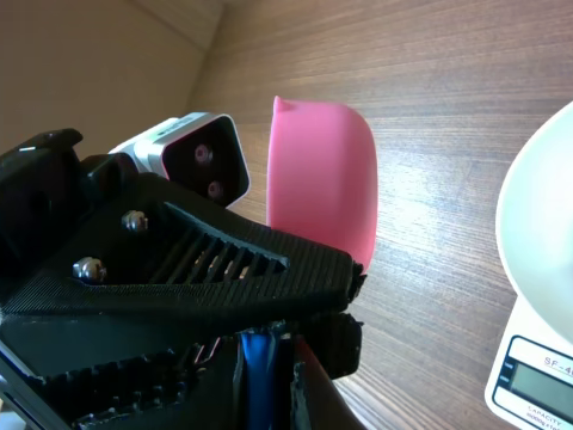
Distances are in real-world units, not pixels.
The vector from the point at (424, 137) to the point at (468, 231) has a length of 11 cm.
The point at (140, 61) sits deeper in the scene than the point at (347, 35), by 22 cm.
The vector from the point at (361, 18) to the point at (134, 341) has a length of 55 cm.
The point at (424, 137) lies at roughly 41 cm from the camera.
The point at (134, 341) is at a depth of 8 cm.
